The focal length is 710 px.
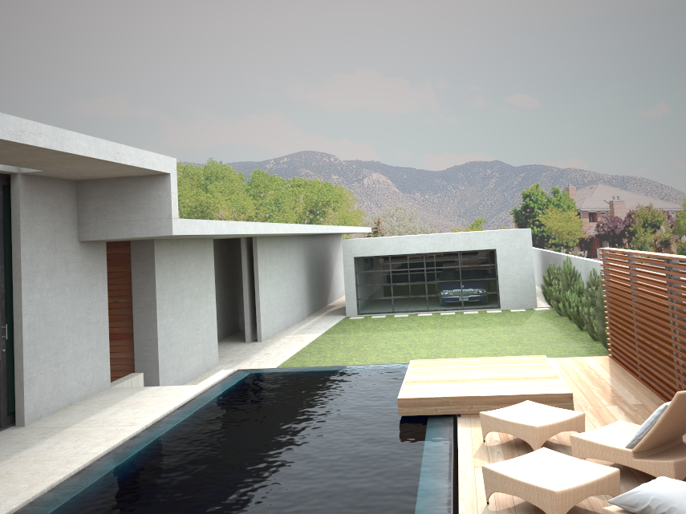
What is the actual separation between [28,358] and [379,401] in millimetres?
4628

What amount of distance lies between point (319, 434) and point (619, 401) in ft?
11.9

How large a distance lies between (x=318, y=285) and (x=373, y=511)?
2324 cm

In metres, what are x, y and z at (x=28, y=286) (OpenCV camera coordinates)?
(-4.15, 0.38, 9.54)

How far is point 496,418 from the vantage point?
23.8 ft

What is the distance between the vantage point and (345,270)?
26.1 m

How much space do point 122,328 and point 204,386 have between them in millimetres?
3441

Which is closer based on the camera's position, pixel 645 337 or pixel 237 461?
pixel 237 461

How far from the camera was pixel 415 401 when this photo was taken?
8.52 meters

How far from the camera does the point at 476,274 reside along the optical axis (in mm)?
25545

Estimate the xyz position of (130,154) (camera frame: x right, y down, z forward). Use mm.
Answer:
(-2783, -1344, 9239)

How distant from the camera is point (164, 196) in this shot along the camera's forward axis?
10.6 metres

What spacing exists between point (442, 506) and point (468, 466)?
96 centimetres

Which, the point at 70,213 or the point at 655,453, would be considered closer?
the point at 655,453

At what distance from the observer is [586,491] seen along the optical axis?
17.5 feet

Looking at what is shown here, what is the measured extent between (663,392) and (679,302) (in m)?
1.31

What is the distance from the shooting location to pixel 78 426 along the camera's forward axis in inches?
364

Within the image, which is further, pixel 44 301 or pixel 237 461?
pixel 44 301

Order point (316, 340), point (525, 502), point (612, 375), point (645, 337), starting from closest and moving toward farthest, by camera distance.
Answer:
point (525, 502), point (645, 337), point (612, 375), point (316, 340)

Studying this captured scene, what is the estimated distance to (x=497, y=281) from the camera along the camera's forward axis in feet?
83.4

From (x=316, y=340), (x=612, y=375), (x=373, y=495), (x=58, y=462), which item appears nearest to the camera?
(x=373, y=495)

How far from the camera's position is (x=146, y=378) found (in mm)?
13612

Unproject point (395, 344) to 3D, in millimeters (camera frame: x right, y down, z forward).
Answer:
(1342, 2221, 18522)
